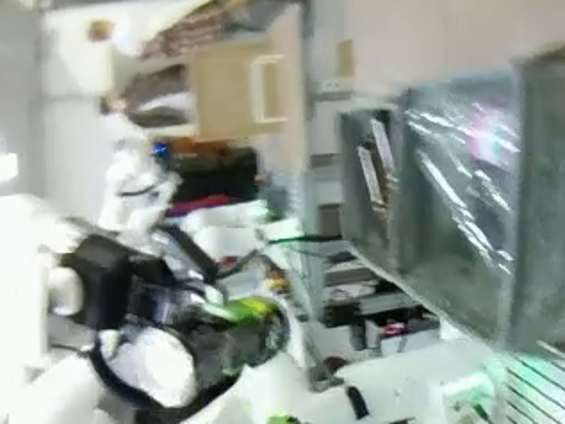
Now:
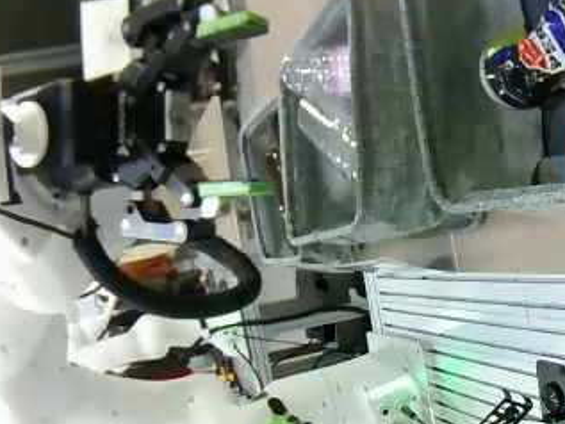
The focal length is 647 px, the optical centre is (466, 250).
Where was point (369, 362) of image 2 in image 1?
[444, 353]
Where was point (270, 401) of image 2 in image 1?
[344, 389]
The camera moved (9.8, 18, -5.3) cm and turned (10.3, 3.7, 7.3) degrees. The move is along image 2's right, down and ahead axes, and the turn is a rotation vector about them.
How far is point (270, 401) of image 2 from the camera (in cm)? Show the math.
Same point in image 1: (344, 389)
Lens distortion: too large to triangulate
Estimated depth ≈ 98.3 cm
